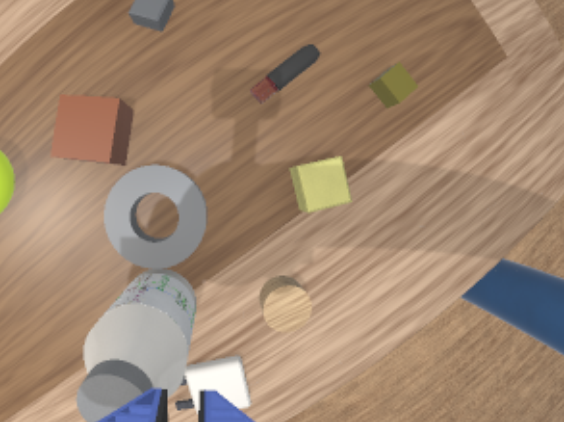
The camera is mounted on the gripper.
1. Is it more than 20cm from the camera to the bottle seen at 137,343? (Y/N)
N
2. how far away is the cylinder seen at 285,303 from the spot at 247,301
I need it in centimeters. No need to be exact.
4cm
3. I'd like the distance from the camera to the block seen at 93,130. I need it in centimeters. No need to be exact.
20cm
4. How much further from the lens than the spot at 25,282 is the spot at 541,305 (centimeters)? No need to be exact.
17cm
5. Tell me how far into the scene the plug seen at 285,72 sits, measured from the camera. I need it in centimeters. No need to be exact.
24cm
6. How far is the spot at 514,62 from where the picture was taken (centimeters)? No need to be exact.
29cm
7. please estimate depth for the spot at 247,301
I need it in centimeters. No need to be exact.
26cm
